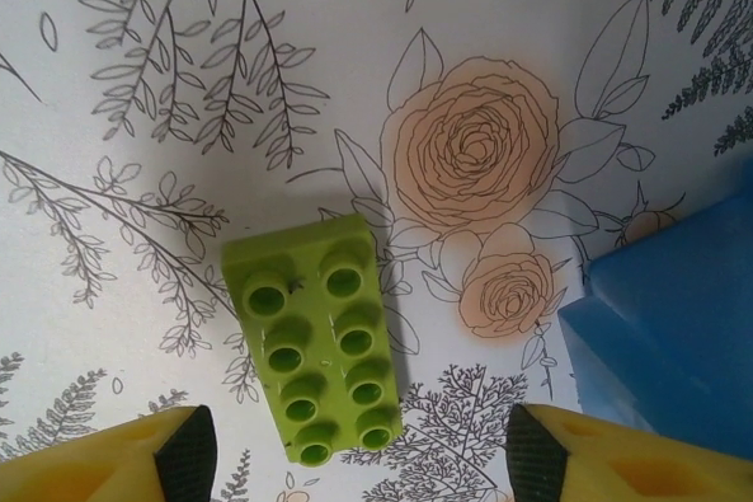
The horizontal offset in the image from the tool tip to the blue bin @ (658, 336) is 60 mm to the right.
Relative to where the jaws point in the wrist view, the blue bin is 13 mm up.
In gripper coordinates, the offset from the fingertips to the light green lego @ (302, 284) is 12 mm to the left, 19 mm up and 21 mm forward.
